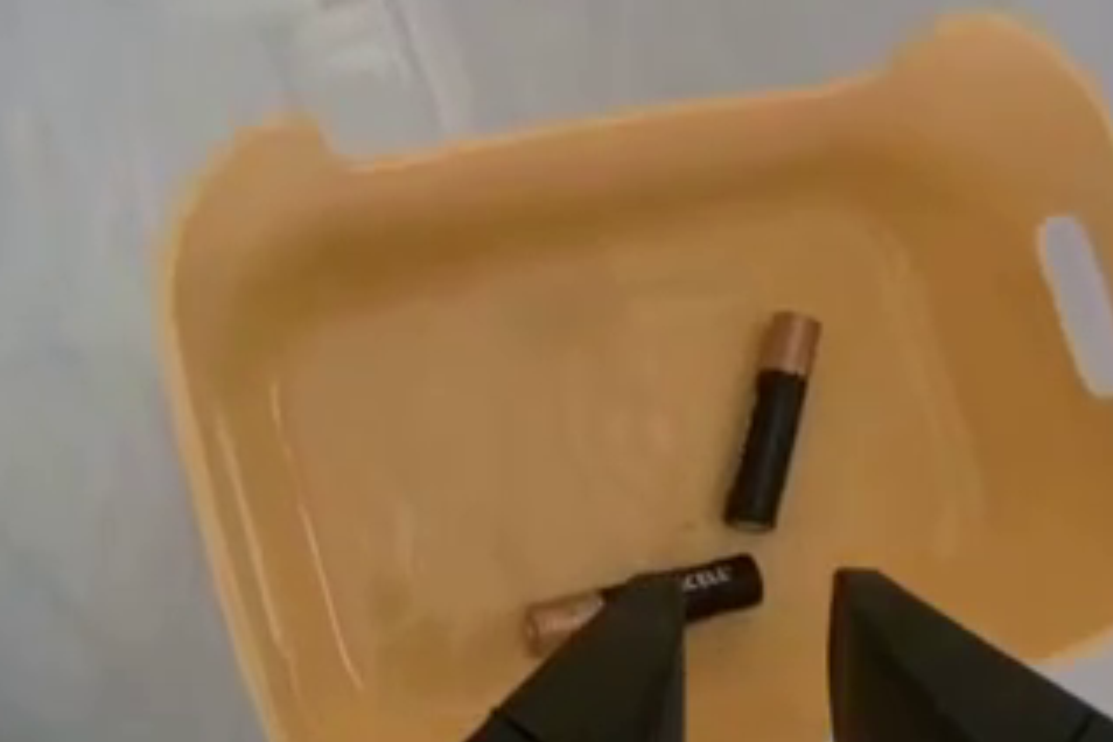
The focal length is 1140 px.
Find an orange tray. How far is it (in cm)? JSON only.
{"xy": [463, 320], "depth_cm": 20.8}
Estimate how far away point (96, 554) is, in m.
0.188
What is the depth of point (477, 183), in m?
0.186
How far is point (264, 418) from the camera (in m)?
0.191
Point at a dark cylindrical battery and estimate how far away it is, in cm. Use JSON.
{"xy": [789, 337], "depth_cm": 22.0}
